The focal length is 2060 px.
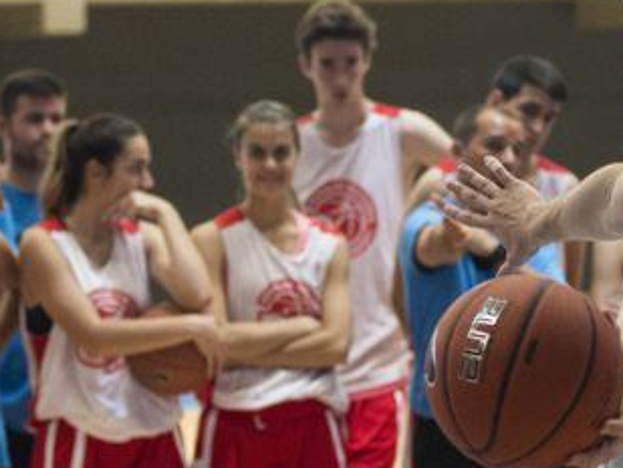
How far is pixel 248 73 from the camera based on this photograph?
18505 mm

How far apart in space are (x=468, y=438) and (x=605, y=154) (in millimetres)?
16969

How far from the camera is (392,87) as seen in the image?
18.9 metres

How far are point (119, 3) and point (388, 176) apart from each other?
937cm

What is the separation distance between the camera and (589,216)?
11.0 feet

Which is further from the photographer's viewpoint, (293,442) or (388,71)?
(388,71)

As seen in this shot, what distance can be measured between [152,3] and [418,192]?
35.4 ft

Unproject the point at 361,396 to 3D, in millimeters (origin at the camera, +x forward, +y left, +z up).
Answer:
(6713, -165, -530)

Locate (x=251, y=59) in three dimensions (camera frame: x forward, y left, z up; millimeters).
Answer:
(18460, 543, 1564)

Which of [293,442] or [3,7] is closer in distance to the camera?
[293,442]

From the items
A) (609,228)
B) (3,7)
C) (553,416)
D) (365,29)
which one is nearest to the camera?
(553,416)

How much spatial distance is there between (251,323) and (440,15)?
43.8 ft

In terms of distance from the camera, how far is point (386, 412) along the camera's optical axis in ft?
22.0

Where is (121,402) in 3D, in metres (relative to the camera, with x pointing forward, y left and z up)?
(5.75, 0.53, -0.47)

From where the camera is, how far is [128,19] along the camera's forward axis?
1813 cm

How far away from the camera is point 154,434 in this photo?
18.9 feet

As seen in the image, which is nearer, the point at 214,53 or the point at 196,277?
the point at 196,277

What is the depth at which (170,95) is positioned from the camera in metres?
18.3

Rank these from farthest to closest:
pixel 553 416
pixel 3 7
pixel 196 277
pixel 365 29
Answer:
1. pixel 3 7
2. pixel 365 29
3. pixel 196 277
4. pixel 553 416

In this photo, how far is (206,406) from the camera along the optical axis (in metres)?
6.10

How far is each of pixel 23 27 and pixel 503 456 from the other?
14.0 meters

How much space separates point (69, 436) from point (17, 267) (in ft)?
1.75

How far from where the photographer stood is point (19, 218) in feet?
21.6
